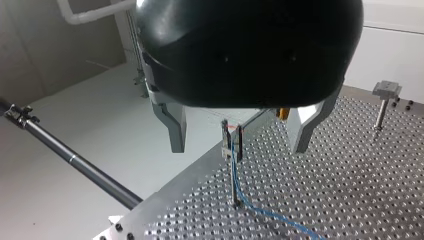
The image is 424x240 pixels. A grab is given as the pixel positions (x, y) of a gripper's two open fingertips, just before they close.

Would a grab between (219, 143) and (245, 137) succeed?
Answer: Yes

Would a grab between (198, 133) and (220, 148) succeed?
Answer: No

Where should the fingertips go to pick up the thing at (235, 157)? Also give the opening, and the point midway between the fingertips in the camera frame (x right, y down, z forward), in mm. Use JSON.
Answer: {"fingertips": [[220, 132], [245, 146]], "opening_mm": 51, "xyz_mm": [26, 19, 445]}

